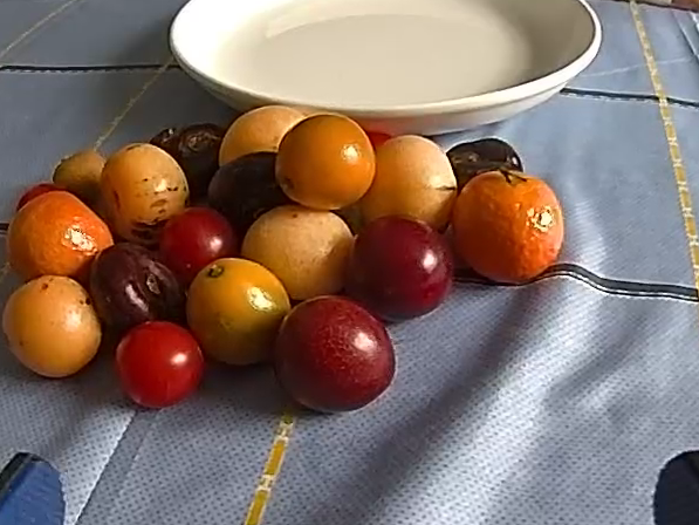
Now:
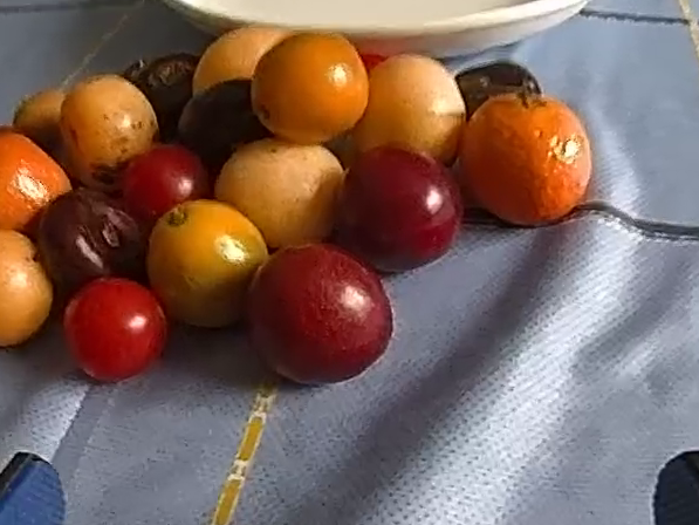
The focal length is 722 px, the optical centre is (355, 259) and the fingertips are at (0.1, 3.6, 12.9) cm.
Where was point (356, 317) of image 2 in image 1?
[366, 357]
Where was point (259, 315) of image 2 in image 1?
[285, 355]
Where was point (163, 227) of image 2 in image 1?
[202, 280]
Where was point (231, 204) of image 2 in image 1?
[258, 261]
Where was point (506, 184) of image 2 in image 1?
[490, 249]
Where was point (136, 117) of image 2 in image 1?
[171, 182]
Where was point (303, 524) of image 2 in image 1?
out of view
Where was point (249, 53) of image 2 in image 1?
[272, 130]
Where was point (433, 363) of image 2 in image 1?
[429, 397]
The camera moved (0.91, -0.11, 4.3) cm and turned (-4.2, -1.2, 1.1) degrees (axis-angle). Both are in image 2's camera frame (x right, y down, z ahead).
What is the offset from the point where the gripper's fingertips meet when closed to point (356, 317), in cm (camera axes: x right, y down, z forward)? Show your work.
Match in image 1: (366, 357)
Lens distortion: too large to triangulate
Depth by eye ≈ 19.2 cm
Right of the camera = (x - centre x) · depth / focal length = (356 - 355) · 19.2 / 722 = 0.0 cm
Down from the camera = (y - centre y) · depth / focal length = (317 - 259) · 19.2 / 722 = 1.5 cm
From the fingertips = (right, down, depth) - fingertips = (0.0, 1.5, 19.2) - (0.1, 3.6, 12.9) = (-0.1, -2.1, 6.3) cm
Is that point where the fingertips would close? no
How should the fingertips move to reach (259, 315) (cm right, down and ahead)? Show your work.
Match in image 1: (285, 355)
Lens distortion: small
Without the rotation = (285, 355) rotated by (4.2, 1.2, -1.1) degrees = (302, 303)
Shift in x = 302 - 259 = 43 px
Pixels from centre = 302 - 355 = -53 px
Depth = (focal length · move right - pixels from centre · move ahead) / shift = (722 · 0.91 - (-53) · 4.3) / 43 = (657.02 - (-227.9)) / 43 = 884.92 / 43 = 20.6 cm
Right of the camera = (x - centre x) · depth / focal length = (259 - 355) · 20.6 / 722 = -2.7 cm
Down from the camera = (y - centre y) · depth / focal length = (315 - 259) · 20.6 / 722 = 1.6 cm
From the fingertips = (right, down, depth) - fingertips = (-2.7, 1.6, 20.6) - (0.1, 3.6, 12.9) = (-2.8, -2.0, 7.7) cm
Is that point where the fingertips would close? no
